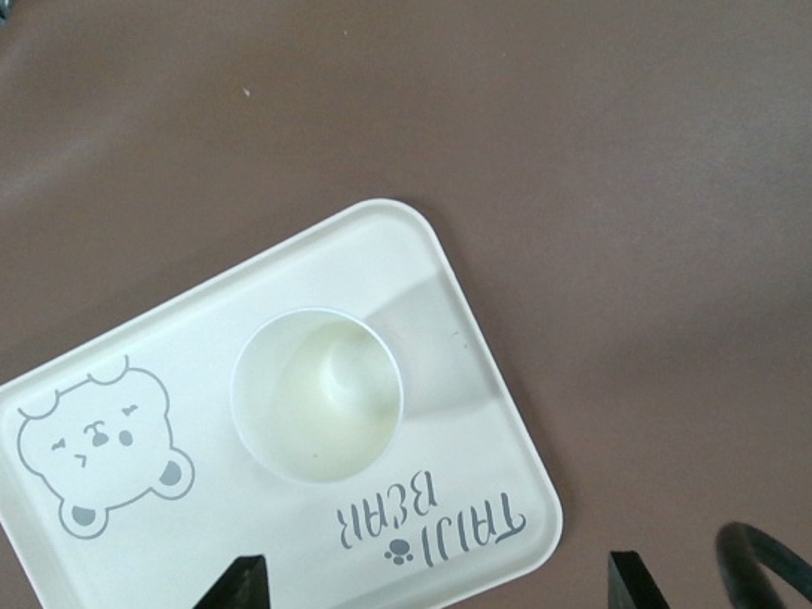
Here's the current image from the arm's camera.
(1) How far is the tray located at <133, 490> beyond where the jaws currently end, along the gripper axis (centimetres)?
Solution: ~18.0 centimetres
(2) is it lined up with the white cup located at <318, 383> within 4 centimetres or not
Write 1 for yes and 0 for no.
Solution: 0
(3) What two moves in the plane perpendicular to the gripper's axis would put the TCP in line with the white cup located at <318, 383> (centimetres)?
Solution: Left 7.8 centimetres, up 2.2 centimetres
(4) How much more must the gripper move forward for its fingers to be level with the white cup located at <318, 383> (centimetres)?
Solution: ~17.1 centimetres
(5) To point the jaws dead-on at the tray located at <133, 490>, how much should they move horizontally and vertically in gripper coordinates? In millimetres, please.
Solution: Left 195 millimetres, down 45 millimetres
